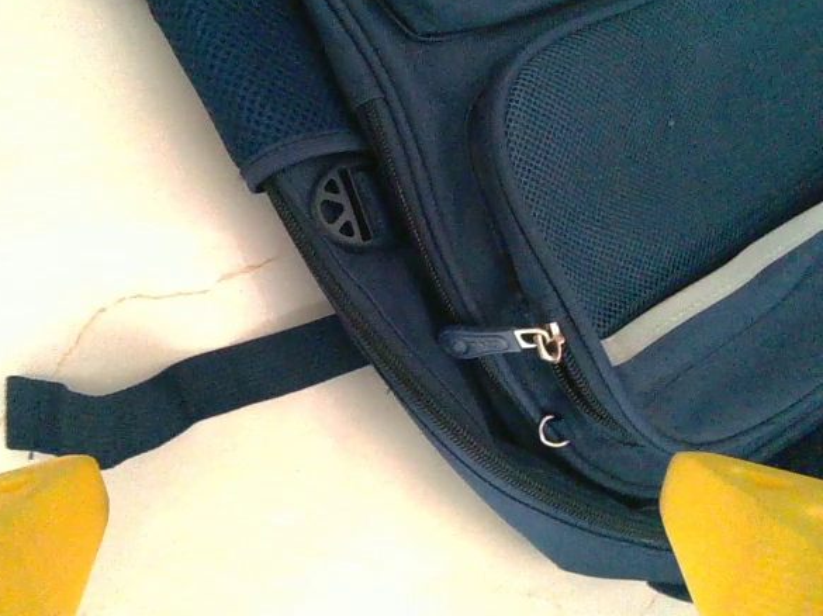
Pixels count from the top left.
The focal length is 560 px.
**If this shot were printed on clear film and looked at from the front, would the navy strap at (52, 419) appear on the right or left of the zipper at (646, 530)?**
left

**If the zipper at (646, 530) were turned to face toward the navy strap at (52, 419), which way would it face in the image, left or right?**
left

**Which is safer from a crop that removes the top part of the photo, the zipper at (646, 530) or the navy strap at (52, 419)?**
the zipper

